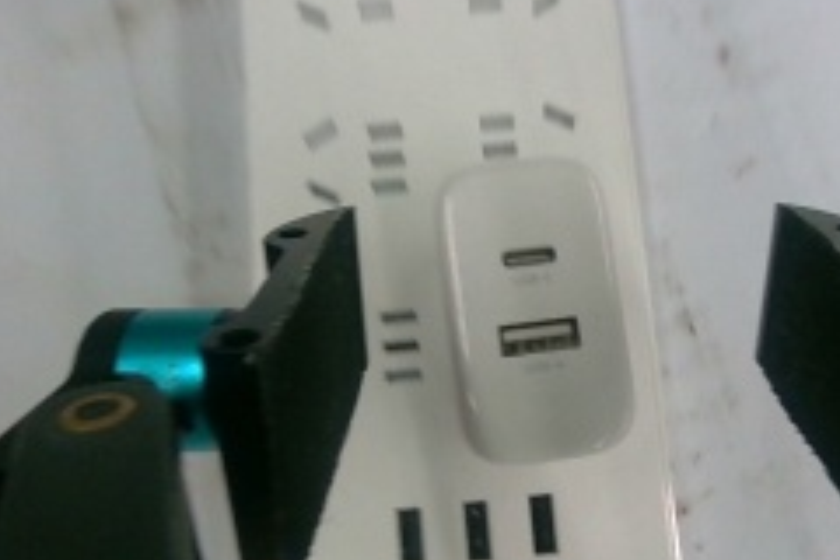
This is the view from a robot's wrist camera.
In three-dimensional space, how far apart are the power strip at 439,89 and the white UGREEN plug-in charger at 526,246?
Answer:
about 41 mm
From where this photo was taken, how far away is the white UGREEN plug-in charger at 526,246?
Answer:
about 169 mm
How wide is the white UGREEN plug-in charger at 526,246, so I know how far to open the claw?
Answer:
about 36 mm
